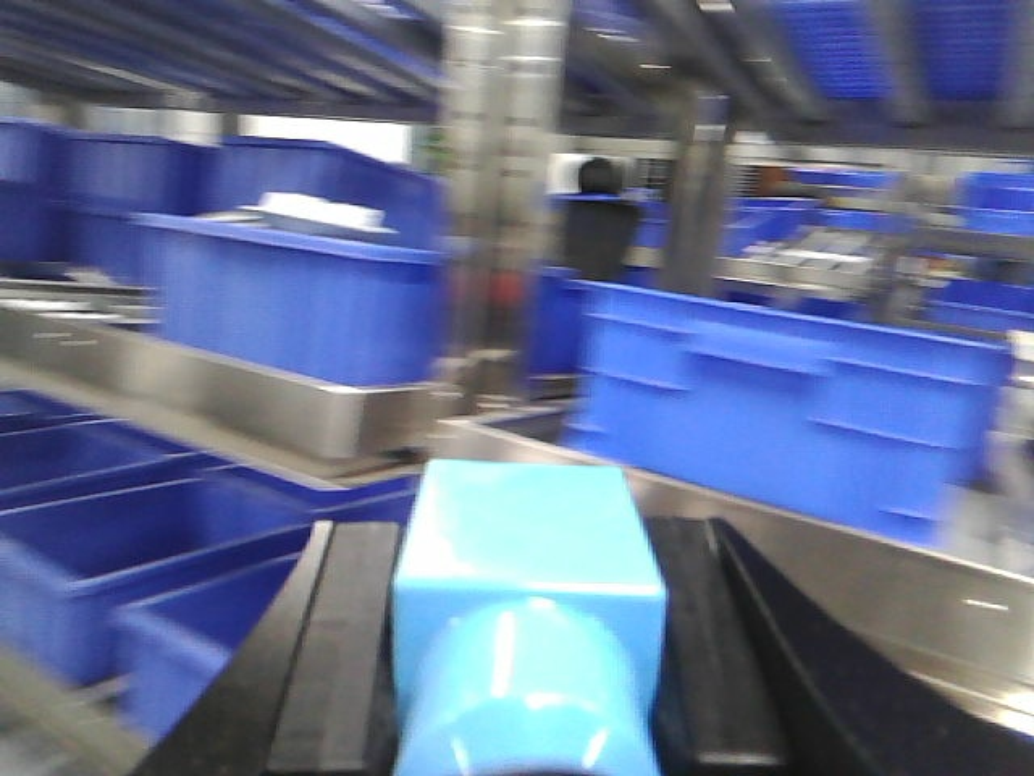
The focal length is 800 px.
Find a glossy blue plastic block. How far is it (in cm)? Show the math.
Position in the image: (529, 605)
Endpoints: (393, 618), (664, 618)
Apparent span = 664 - 393 = 271 px
True span ≈ 3.1 cm
Distance = focal length × true span / apparent span = 800 × 3.1 / 271 = 9.2 cm
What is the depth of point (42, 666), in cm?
98.3
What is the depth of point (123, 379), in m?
0.971
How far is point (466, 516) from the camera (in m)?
0.105
